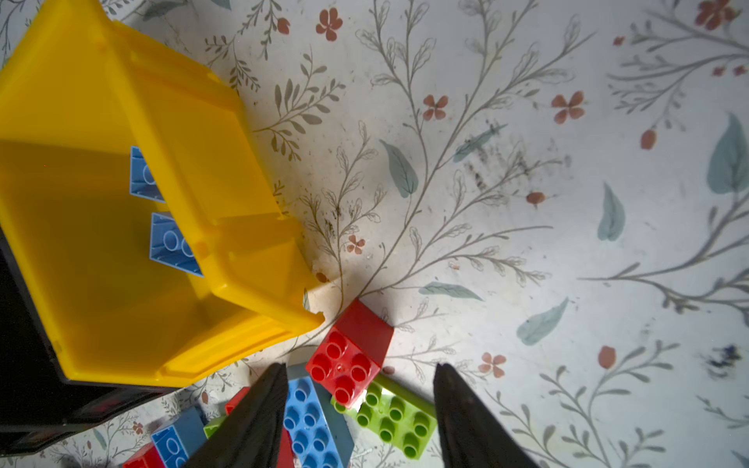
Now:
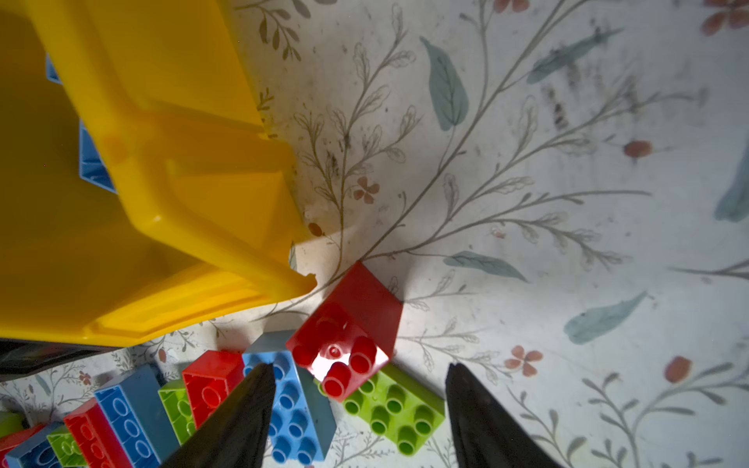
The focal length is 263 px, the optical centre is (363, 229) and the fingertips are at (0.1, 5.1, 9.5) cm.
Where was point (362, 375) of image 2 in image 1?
[362, 383]
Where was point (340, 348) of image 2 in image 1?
[344, 364]
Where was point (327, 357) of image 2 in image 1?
[335, 373]
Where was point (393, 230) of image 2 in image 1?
[378, 271]
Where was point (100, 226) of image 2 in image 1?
[160, 293]
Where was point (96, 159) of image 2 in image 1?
[161, 244]
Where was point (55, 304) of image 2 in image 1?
[135, 356]
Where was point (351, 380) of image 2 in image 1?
[355, 388]
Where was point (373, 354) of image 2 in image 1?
[368, 366]
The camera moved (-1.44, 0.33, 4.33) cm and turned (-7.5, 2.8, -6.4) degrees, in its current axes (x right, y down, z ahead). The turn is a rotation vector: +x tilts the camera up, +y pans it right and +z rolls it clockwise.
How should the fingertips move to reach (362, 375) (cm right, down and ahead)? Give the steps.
In image 1: (362, 383)
Lens distortion: small, but non-square pixels can throw off triangulation
Depth ≈ 9.6 cm
Right of the camera ≈ 0.0 cm
Down from the camera ≈ 5.0 cm
From the fingertips = (right, down, depth) - fingertips = (0.0, 5.0, 9.6) - (0.1, 5.1, 9.5) = (-0.1, -0.1, 0.1) cm
Would closing now pinch that exact spot? yes
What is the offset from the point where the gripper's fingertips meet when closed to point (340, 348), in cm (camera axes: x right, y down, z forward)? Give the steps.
In image 1: (344, 364)
Lens distortion: small, but non-square pixels can throw off triangulation
Depth ≈ 9.8 cm
Right of the camera ≈ -0.8 cm
Down from the camera ≈ 4.1 cm
From the fingertips = (right, down, depth) - fingertips = (-0.8, 4.1, 9.8) - (0.1, 5.1, 9.5) = (-0.9, -1.0, 0.3) cm
Would closing now pinch that exact spot? maybe
